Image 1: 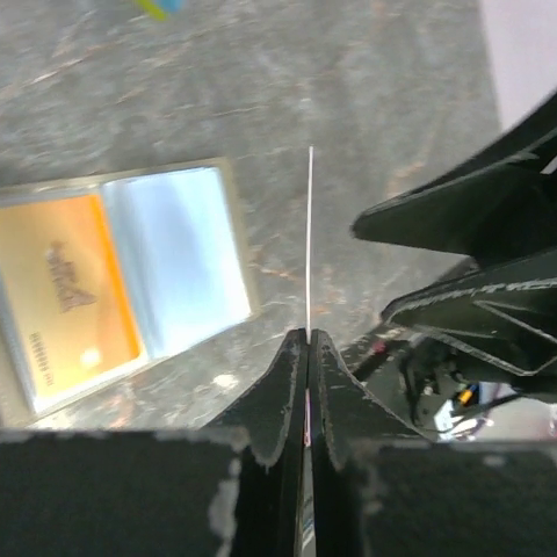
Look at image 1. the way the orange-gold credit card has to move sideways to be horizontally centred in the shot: right.
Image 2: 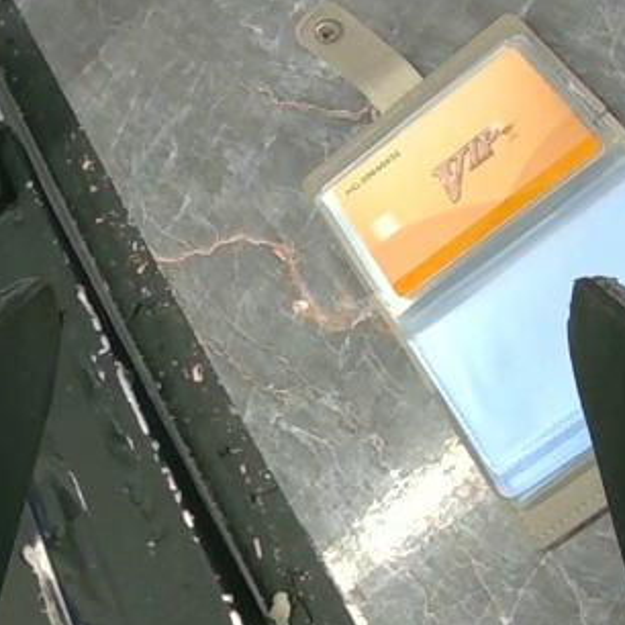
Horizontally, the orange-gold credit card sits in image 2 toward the right.
